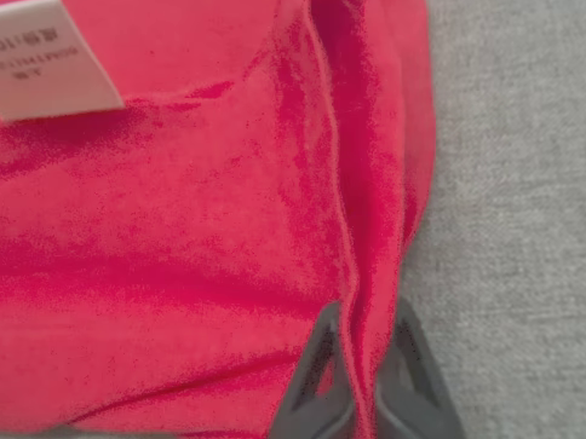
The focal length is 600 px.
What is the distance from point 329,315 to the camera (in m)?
0.10

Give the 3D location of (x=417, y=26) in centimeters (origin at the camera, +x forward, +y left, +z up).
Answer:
(13.5, -2.8, 4.4)

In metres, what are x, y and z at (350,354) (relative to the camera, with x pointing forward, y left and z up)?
(0.087, -0.009, -0.020)

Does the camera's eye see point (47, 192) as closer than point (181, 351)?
No

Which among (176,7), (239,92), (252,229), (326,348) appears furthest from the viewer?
(176,7)

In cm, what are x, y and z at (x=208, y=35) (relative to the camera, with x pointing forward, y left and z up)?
(15.5, 2.0, 4.6)

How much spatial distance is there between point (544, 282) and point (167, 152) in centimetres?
8.1

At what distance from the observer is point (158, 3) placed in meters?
0.17

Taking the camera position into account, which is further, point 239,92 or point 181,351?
point 239,92

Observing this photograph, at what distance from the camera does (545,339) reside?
91 millimetres

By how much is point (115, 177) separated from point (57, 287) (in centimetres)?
2.6

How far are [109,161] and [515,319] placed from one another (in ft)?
0.30

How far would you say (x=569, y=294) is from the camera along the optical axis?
0.09 m

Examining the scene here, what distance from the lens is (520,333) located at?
9.3cm

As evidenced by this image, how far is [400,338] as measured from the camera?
0.295ft

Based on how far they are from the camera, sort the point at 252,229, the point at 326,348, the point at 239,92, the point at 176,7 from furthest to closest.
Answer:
the point at 176,7 → the point at 239,92 → the point at 252,229 → the point at 326,348

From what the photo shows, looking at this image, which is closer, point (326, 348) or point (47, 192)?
point (326, 348)

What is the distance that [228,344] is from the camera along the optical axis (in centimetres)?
10.7

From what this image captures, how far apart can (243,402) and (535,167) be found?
6.8cm

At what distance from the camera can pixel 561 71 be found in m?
0.12

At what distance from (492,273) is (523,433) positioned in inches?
1.09

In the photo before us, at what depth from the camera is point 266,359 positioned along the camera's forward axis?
10.3 centimetres
